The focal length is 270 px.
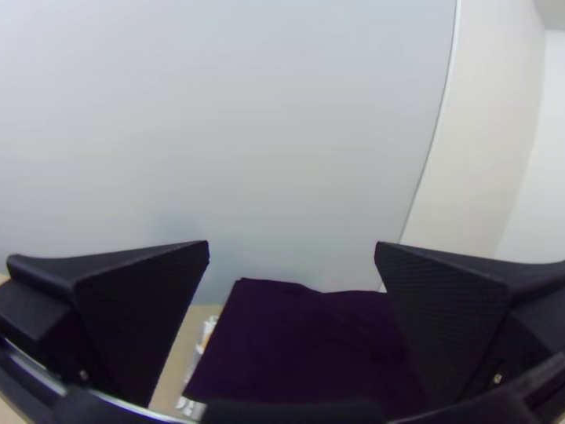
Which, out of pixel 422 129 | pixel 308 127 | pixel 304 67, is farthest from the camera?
pixel 422 129

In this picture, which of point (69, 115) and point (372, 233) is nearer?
point (69, 115)

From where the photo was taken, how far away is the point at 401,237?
2.230 ft

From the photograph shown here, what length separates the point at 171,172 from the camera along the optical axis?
396 millimetres

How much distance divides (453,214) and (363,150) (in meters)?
0.479

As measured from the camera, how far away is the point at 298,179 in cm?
48.7

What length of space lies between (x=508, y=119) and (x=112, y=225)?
1.244 meters

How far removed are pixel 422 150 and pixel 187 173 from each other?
53.0 centimetres

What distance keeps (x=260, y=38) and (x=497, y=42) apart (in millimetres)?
821

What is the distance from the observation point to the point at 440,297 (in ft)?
0.209

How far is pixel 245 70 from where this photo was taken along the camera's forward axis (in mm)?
369

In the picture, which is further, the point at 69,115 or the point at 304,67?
the point at 304,67

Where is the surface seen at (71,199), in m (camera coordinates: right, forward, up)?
(-0.348, 0.343, 0.009)

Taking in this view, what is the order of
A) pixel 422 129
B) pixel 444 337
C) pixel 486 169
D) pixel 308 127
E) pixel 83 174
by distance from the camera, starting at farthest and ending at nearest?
pixel 486 169 → pixel 422 129 → pixel 308 127 → pixel 83 174 → pixel 444 337

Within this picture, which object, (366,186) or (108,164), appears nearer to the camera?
(108,164)

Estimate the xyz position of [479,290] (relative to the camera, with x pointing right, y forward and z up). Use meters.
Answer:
(0.045, 0.049, -0.020)

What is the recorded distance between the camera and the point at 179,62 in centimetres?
32.8

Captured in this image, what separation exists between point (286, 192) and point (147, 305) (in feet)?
1.407

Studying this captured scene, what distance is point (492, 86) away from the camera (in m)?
0.601

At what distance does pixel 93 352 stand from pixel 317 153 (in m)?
0.468

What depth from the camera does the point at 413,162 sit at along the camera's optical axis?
1.923ft

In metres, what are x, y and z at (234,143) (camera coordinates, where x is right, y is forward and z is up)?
(-0.078, 0.415, 0.108)

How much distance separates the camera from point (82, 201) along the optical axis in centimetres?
35.3
